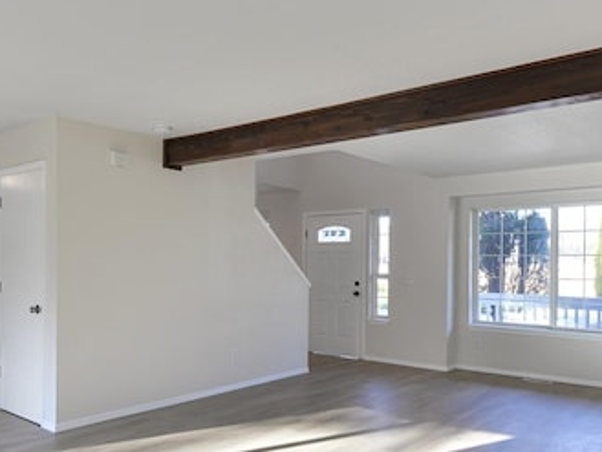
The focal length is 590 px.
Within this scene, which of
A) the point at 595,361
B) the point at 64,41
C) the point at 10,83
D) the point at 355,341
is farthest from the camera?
the point at 355,341

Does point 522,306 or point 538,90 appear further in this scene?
point 522,306

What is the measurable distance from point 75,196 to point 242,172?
7.21ft

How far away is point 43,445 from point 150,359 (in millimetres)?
1376

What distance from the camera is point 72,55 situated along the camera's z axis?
3147mm

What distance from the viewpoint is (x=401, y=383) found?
6.82 metres

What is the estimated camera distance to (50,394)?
428cm

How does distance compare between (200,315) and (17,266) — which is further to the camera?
(200,315)

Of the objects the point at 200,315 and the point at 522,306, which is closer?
the point at 200,315

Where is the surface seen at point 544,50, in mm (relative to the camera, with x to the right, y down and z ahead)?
(1231, -900, 3473)

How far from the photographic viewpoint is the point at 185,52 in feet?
10.4

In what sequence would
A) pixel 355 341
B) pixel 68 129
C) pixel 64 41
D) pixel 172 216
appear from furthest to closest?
1. pixel 355 341
2. pixel 172 216
3. pixel 68 129
4. pixel 64 41

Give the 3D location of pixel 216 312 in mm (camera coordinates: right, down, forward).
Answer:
(-870, 882, 5917)

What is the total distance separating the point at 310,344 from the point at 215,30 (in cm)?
658

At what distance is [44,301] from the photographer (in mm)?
4371

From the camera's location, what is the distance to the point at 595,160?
22.9ft

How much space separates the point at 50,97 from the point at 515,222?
5897mm

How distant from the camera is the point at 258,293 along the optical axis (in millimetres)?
6507

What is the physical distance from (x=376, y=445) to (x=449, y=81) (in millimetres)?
2571

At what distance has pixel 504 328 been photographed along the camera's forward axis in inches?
305

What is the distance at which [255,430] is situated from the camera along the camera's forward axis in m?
4.63

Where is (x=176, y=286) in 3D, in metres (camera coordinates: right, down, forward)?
(-1.18, 0.57, 5.43)

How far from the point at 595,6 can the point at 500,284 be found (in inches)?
213
